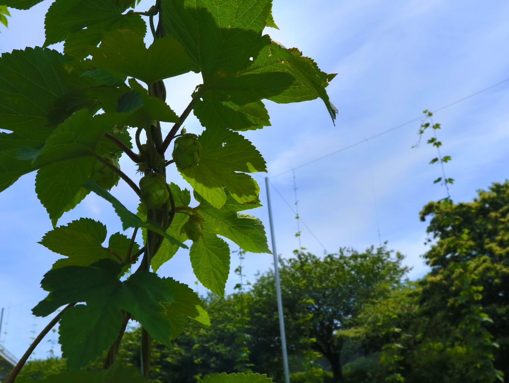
Hey, how wide's the green hop cone at (153, 190)? I need it in inches.
Answer: I'd put it at 0.9 in.
Hey, how wide's the hop cone cluster at (186, 151)? I need it in inches.
Answer: I'd put it at 1.0 in.
How much distance separates the camera from the green hop cone at (153, 190)? I need it in inches.
Answer: Somewhere near 22.6 in.
